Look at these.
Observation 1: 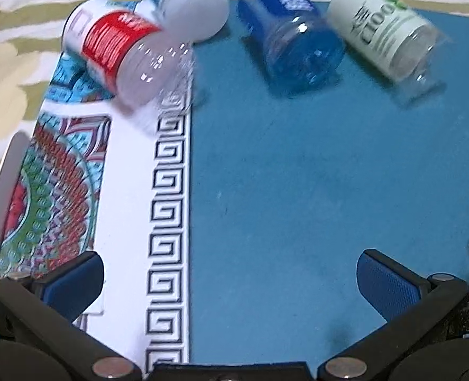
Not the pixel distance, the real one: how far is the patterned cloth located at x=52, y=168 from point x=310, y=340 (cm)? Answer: around 22.3 cm
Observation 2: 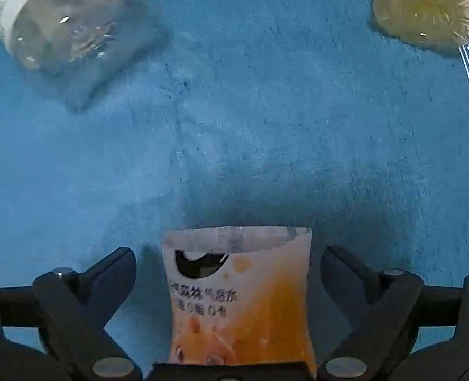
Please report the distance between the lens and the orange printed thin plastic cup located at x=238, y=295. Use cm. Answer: around 12.5 cm
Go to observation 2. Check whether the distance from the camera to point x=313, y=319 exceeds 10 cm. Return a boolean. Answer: true
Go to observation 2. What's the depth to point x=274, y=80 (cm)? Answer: around 19.3 cm
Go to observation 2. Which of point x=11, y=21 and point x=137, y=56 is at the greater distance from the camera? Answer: point x=137, y=56
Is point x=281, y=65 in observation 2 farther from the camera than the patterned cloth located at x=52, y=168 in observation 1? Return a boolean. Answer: false
